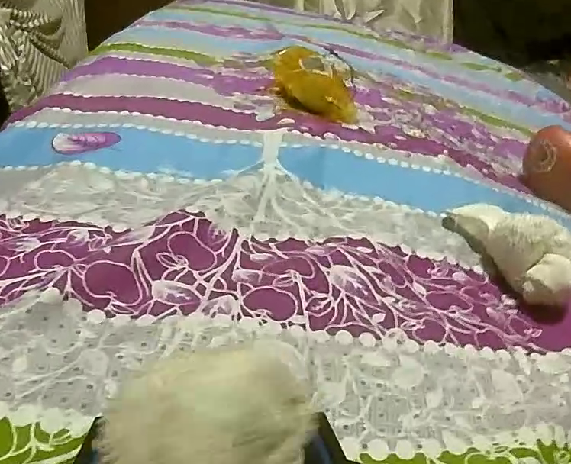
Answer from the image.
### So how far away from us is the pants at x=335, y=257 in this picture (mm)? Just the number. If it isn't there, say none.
none

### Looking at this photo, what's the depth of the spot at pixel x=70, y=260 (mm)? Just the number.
167

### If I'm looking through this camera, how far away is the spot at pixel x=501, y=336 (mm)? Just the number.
179

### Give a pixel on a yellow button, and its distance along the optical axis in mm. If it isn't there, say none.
none

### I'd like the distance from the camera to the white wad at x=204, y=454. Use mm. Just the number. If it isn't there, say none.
81

